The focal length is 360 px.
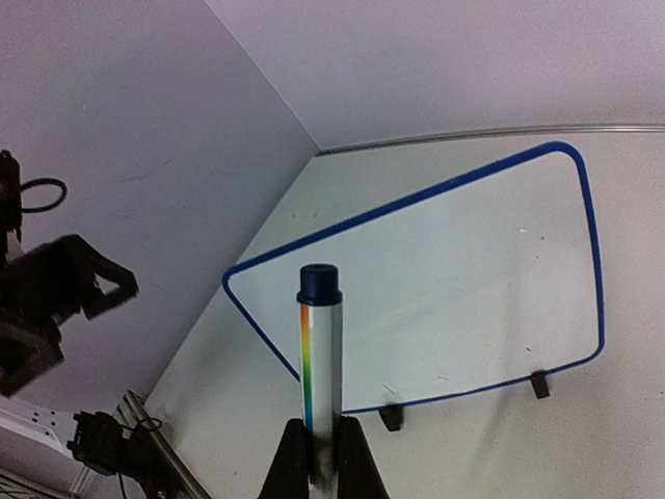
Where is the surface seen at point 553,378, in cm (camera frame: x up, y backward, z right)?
(-12.4, -28.4, 22.2)

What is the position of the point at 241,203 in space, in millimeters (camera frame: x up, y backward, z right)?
(107, -793, -188)

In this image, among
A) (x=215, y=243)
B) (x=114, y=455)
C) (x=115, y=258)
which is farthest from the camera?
(x=215, y=243)

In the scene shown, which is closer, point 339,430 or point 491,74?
point 339,430

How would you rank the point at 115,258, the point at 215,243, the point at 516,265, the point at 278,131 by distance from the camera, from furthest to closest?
the point at 278,131
the point at 215,243
the point at 115,258
the point at 516,265

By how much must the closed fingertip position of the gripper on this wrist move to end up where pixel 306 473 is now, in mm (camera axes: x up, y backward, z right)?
(1, 23, -6)

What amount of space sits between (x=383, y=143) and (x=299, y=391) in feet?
1.823

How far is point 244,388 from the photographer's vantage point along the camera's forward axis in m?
0.511

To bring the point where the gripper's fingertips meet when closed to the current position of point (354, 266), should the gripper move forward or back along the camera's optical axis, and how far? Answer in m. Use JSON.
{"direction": "forward", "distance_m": 0.175}

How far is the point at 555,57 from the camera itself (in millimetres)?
413

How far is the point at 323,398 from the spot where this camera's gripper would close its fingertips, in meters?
0.018

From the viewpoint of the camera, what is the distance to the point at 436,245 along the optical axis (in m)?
0.247

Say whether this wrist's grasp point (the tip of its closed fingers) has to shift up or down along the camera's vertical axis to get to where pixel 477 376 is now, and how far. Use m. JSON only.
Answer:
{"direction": "down", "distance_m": 0.067}

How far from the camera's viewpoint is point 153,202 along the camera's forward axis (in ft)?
2.138

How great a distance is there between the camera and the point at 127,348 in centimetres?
62.6

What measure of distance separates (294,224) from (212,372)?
336mm

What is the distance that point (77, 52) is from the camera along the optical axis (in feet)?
1.639

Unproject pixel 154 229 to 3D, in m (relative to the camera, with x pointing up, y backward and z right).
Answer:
(0.042, -0.658, -0.339)

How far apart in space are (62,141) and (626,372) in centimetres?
86.6

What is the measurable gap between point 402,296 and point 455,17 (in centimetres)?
46.3

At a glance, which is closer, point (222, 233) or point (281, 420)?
point (281, 420)

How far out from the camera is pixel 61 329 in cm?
53.2

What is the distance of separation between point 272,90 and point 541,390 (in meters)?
0.829

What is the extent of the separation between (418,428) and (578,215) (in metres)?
0.259

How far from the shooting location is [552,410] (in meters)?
0.266

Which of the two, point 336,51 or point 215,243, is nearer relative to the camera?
point 336,51

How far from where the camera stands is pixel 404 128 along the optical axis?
71.8 centimetres
